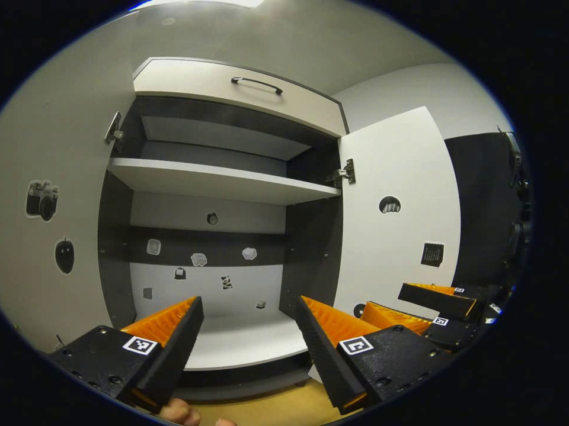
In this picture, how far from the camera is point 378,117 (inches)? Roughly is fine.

58 inches.

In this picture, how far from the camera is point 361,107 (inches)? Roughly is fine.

63 inches.

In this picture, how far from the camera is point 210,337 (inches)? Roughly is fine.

15 inches.

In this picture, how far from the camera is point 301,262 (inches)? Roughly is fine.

19 inches.

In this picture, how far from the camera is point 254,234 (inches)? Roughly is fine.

22 inches.

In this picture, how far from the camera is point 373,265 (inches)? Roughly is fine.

12 inches.

